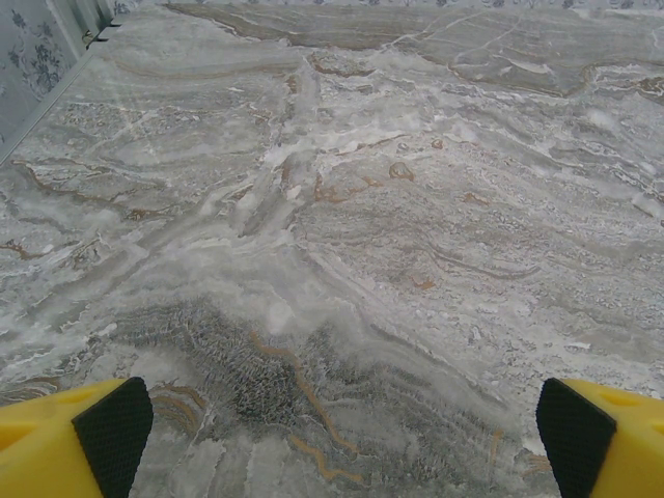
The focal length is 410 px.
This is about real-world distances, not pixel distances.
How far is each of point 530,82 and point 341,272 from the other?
20.9cm

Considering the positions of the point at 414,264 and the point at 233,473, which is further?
the point at 414,264

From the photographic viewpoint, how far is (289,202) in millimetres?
218

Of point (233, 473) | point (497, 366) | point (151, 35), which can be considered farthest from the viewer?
point (151, 35)

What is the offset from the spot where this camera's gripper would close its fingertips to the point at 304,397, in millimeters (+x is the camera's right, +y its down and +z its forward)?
(-14, 21, 62)

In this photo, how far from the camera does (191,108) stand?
0.899 feet

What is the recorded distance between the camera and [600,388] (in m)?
0.08

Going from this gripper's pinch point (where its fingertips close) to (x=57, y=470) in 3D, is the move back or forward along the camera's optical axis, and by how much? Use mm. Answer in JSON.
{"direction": "back", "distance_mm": 28}

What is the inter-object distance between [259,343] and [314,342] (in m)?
0.02

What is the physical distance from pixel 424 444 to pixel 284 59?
28.1 centimetres

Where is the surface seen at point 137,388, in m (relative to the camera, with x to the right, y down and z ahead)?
(-0.044, 0.030, 0.089)

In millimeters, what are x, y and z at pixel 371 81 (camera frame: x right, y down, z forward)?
(25, -120, 290)

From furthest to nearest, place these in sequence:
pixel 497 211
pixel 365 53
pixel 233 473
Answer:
pixel 365 53, pixel 497 211, pixel 233 473

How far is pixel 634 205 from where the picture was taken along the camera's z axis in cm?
21.2

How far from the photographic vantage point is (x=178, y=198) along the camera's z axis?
0.727 feet

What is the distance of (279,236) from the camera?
20.4 cm

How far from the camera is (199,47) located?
0.33 m

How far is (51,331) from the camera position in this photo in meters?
0.17

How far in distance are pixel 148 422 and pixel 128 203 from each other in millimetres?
158

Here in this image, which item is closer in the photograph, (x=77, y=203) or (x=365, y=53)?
(x=77, y=203)

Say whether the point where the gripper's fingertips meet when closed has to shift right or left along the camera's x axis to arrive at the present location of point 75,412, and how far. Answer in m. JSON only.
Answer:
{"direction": "left", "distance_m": 0.048}

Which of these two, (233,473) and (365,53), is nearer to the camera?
(233,473)

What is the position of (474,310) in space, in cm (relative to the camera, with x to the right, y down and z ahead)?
(6.0, 2.6, 17.6)

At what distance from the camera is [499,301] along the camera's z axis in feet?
0.59

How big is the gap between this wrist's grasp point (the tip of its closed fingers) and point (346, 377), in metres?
0.07

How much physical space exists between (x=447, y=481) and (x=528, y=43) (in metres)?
0.33
